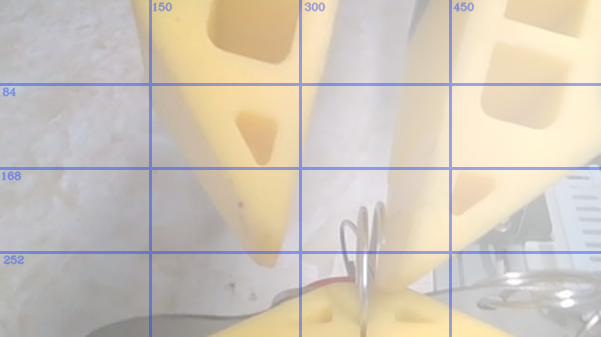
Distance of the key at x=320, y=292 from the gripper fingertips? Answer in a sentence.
Right now, the key at x=320, y=292 is 1.1 cm from the gripper tips.
